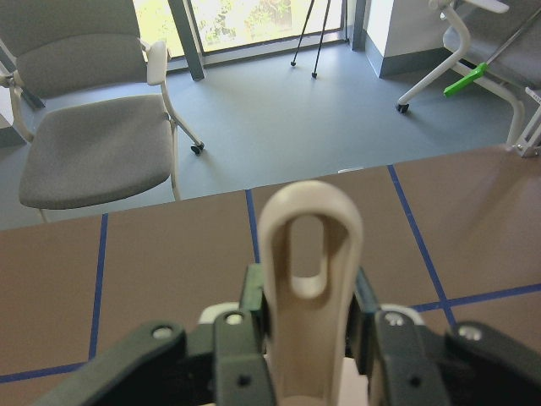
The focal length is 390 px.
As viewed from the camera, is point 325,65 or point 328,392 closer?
point 328,392

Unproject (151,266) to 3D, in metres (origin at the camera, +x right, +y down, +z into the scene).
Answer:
(-0.183, 0.096, 0.586)

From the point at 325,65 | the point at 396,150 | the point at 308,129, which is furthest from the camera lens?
the point at 325,65

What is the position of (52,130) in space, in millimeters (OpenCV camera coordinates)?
(-721, -232, 1270)

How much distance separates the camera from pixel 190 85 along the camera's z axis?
198.6 cm

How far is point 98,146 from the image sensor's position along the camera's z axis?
3.939ft

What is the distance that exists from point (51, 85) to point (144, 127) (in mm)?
331

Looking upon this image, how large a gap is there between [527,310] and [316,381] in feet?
1.522

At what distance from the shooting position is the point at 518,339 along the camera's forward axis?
1.574 ft

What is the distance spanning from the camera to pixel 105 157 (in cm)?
116.7

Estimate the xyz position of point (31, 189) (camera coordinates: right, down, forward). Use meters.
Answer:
(-0.697, -0.037, 1.121)

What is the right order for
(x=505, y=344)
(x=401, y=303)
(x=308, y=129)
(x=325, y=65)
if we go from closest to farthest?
1. (x=505, y=344)
2. (x=401, y=303)
3. (x=308, y=129)
4. (x=325, y=65)

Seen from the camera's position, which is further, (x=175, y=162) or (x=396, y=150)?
(x=396, y=150)

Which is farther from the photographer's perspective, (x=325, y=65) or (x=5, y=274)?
(x=325, y=65)

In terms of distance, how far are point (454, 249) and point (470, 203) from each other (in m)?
0.091

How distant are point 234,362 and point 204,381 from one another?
0.024 m

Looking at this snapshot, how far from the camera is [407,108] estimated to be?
1.693 m

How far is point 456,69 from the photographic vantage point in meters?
1.438

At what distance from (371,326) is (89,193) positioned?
112.5 centimetres

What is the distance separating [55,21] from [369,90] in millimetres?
1280

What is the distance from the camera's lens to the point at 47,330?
1.775ft

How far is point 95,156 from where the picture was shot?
1176 millimetres

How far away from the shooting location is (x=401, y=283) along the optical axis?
21.10 inches
